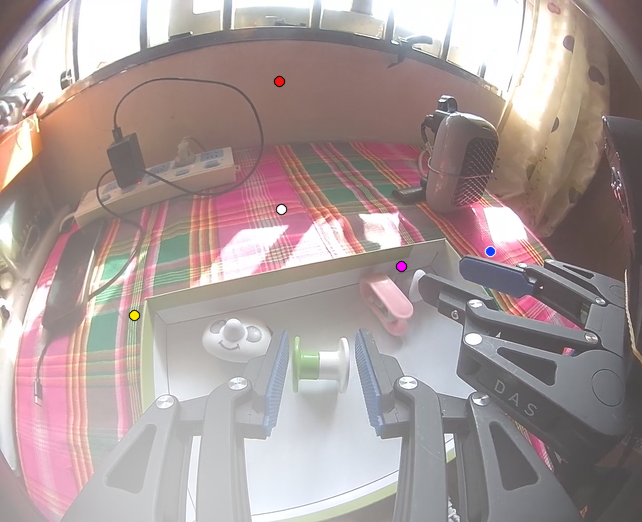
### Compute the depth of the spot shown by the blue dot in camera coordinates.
25.1 centimeters

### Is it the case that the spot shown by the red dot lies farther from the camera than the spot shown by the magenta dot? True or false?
True

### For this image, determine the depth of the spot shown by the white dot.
26.0 centimeters

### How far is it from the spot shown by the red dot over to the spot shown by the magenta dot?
34.5 centimeters

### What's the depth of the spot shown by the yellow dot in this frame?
15.9 centimeters

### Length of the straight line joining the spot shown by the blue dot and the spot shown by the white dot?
25.5 centimeters

